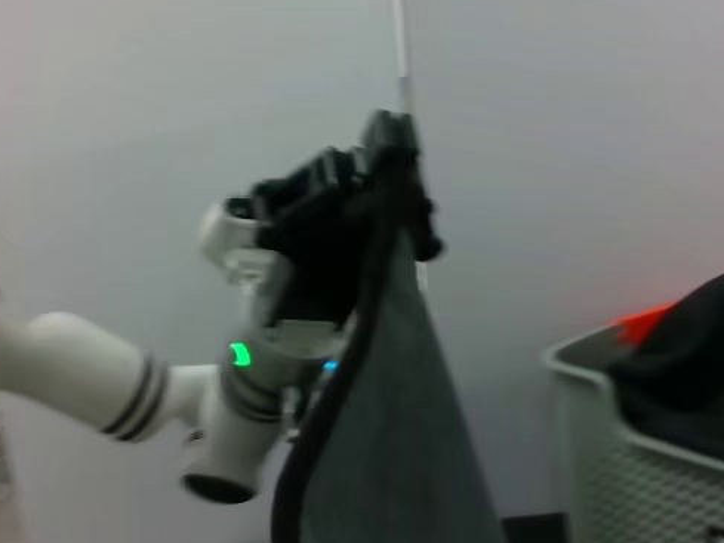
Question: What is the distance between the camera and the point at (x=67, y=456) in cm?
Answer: 79.8 centimetres

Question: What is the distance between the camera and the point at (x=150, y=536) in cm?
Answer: 81.4 centimetres

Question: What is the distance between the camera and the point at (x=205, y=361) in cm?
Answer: 77.9 centimetres

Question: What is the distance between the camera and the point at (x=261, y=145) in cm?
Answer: 74.5 centimetres

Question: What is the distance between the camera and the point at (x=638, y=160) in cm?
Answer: 76.5 centimetres

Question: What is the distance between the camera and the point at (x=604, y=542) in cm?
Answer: 62.0 centimetres

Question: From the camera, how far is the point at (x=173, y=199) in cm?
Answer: 75.1 centimetres

